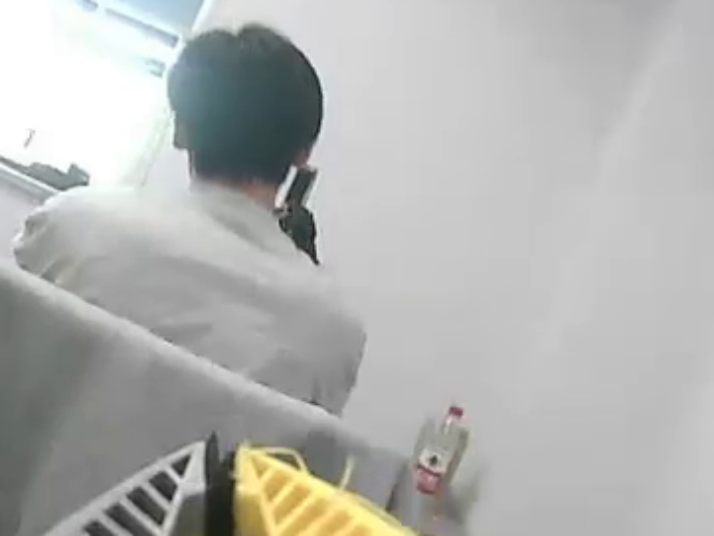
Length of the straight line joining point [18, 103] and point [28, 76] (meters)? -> 0.08
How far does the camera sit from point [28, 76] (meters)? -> 2.21
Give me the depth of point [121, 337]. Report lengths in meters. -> 0.74
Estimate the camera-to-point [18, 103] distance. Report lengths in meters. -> 2.20
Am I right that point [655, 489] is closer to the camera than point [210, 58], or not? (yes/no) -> No.
